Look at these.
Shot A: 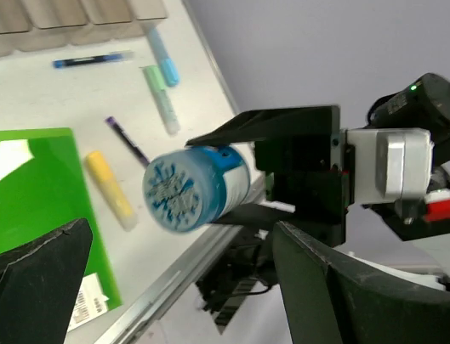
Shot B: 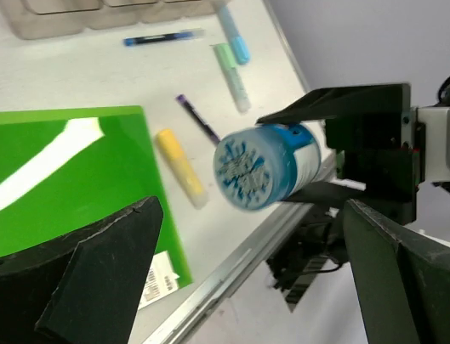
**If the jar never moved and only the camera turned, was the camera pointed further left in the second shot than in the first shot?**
Yes.

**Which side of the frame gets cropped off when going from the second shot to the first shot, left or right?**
Left.

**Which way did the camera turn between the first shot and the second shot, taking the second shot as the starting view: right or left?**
Right.

